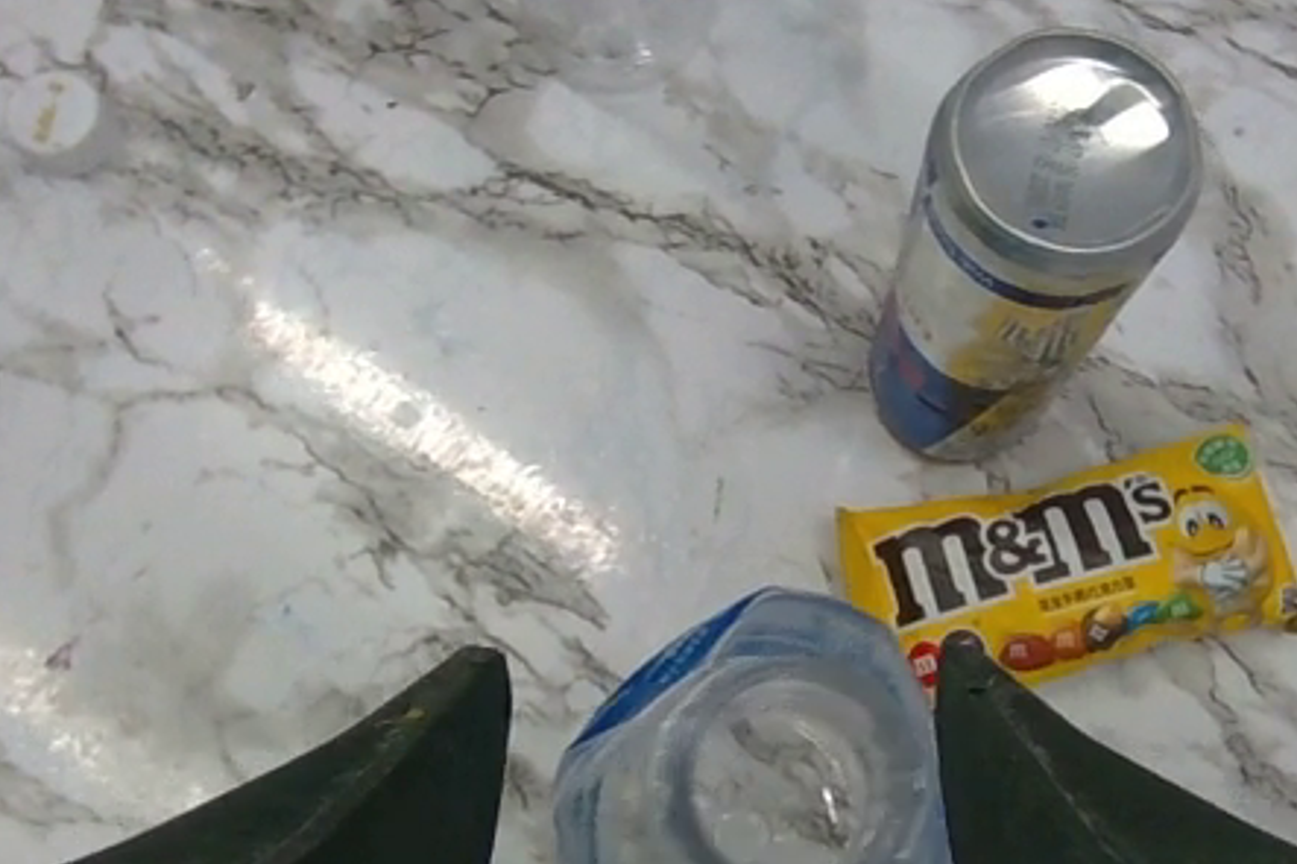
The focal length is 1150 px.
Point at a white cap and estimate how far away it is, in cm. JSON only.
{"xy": [60, 121], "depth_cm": 34.7}
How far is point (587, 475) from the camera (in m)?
0.336
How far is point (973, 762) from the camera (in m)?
0.116
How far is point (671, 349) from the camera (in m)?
0.346
